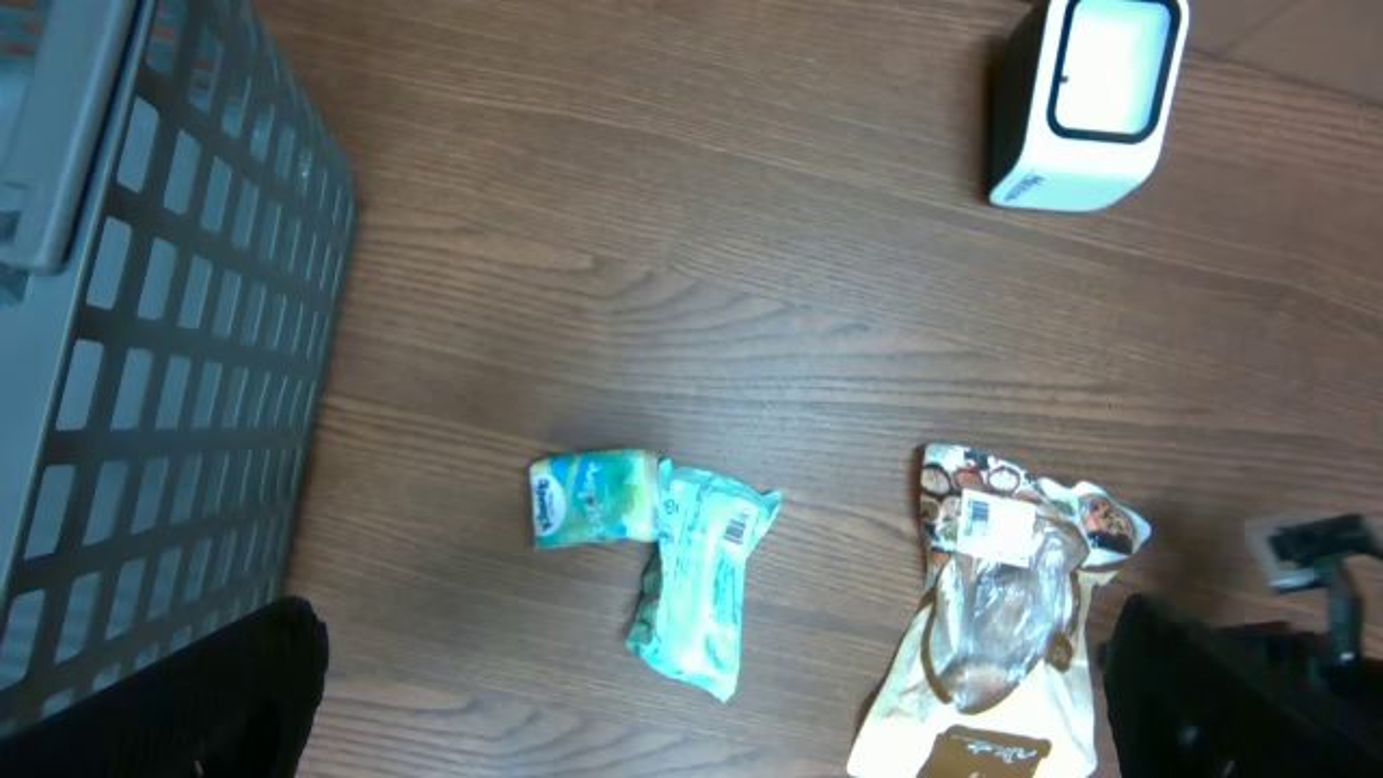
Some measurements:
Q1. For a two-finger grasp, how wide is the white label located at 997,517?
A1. 0.05 m

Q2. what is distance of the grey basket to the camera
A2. 0.25 m

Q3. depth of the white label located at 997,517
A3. 0.45 m

